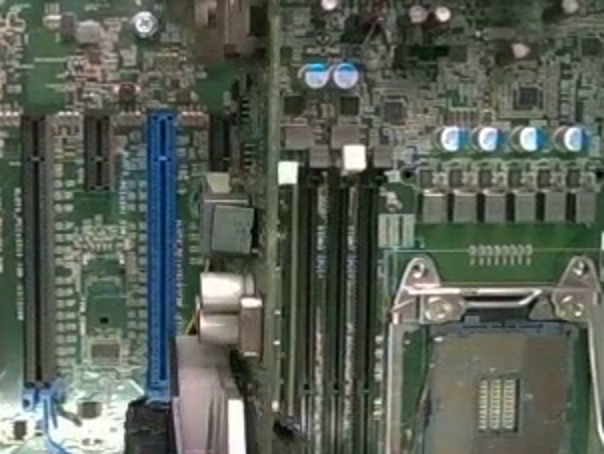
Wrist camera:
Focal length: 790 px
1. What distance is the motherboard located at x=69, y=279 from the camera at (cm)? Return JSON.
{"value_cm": 25.6}
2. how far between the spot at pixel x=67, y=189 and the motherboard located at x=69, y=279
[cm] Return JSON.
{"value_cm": 3.0}
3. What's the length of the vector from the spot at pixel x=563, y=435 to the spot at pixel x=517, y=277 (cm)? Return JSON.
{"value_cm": 5.8}
